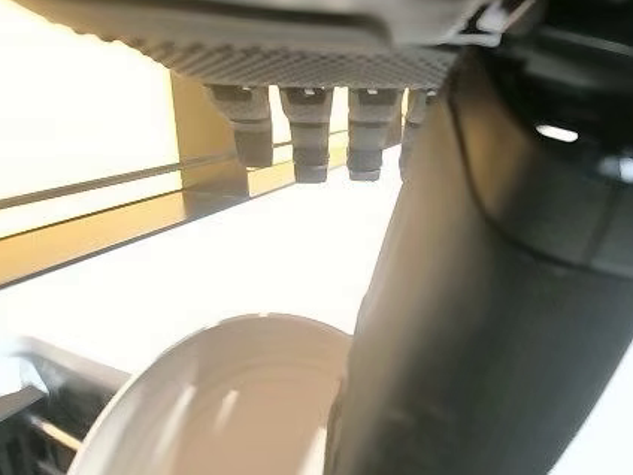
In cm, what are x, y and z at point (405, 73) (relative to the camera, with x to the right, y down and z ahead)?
(1.4, -2.5, 6.8)

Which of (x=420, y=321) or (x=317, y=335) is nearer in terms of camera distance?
(x=420, y=321)

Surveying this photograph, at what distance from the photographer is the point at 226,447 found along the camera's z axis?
0.761 feet

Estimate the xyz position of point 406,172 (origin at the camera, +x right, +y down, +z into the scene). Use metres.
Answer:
(0.013, -0.009, 0.063)

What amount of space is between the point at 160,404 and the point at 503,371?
0.22 m

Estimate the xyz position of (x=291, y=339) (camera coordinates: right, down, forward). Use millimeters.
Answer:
(-11, 49, 222)

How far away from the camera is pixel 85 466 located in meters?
0.23

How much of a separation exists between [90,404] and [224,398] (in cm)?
10.8

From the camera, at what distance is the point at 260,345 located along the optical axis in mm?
230

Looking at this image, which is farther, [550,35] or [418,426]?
[418,426]

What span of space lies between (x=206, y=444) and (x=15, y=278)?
257 mm

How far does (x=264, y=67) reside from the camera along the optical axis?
0.241 feet

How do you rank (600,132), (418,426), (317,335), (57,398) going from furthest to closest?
(57,398)
(317,335)
(418,426)
(600,132)

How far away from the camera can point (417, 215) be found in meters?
0.06

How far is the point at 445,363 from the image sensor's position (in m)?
0.06

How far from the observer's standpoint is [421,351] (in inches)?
2.52

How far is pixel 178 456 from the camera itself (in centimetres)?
23.6

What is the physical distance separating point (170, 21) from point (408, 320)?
1.98 inches

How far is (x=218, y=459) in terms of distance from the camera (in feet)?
0.76

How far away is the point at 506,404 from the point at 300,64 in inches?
2.31

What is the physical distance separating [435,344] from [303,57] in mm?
46

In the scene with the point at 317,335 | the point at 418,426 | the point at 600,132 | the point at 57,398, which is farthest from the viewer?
the point at 57,398

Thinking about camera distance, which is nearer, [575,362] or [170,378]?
[575,362]
